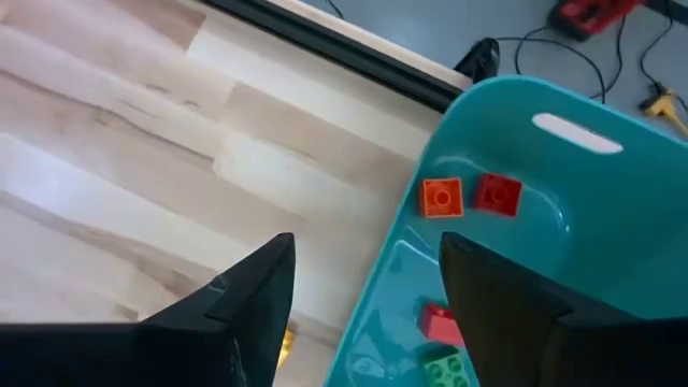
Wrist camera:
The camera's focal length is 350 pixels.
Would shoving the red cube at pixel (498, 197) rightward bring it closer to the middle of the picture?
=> no
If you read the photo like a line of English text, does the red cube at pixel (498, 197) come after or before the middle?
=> after
